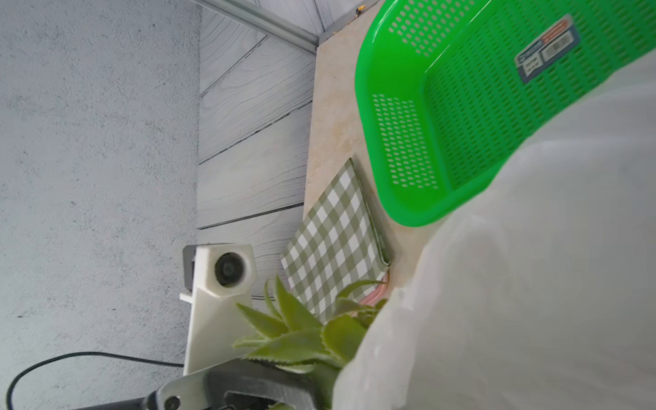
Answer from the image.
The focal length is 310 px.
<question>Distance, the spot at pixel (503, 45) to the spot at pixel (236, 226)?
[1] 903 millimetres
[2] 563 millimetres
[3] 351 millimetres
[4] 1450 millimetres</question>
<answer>[2] 563 millimetres</answer>
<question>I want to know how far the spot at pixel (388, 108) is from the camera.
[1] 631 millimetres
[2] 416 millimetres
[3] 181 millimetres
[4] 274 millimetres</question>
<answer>[2] 416 millimetres</answer>
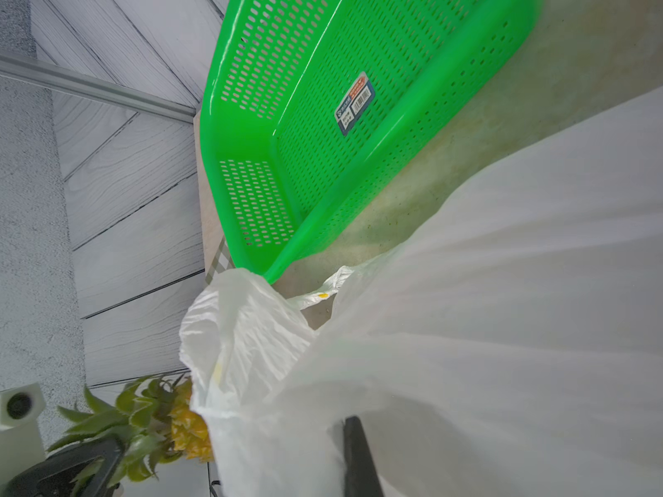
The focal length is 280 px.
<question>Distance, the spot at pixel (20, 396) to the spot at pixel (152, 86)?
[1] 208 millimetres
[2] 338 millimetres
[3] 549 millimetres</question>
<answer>[3] 549 millimetres</answer>
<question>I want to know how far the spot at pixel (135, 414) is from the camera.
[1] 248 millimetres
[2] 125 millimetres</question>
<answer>[1] 248 millimetres</answer>
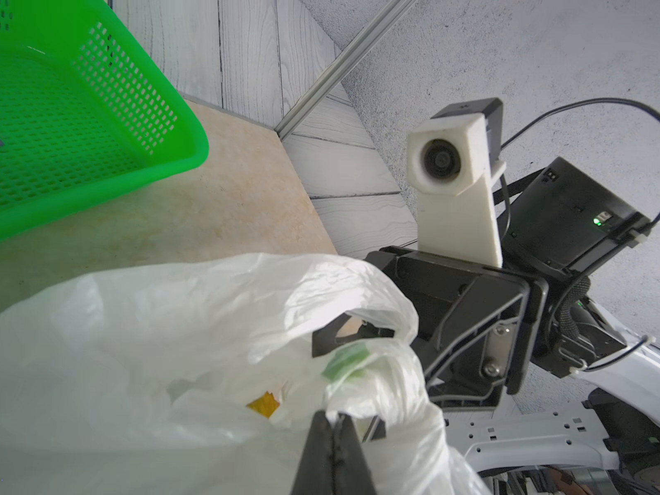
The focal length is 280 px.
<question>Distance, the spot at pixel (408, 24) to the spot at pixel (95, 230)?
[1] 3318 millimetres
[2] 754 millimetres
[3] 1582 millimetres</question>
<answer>[2] 754 millimetres</answer>
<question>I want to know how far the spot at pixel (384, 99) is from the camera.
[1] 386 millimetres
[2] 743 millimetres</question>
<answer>[2] 743 millimetres</answer>
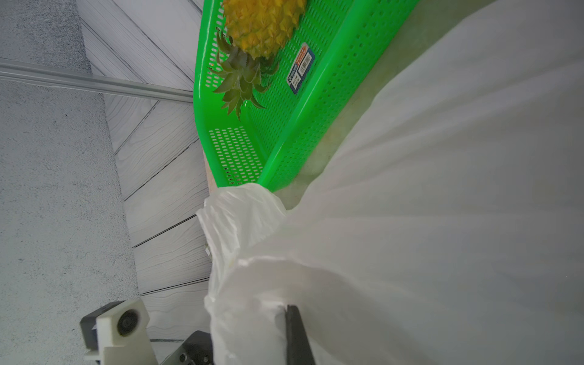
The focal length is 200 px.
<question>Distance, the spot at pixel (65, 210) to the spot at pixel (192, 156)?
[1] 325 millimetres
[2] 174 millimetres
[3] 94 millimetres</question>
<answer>[1] 325 millimetres</answer>
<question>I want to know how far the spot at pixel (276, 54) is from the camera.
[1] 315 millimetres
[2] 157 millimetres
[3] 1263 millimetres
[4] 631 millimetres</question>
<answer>[1] 315 millimetres</answer>
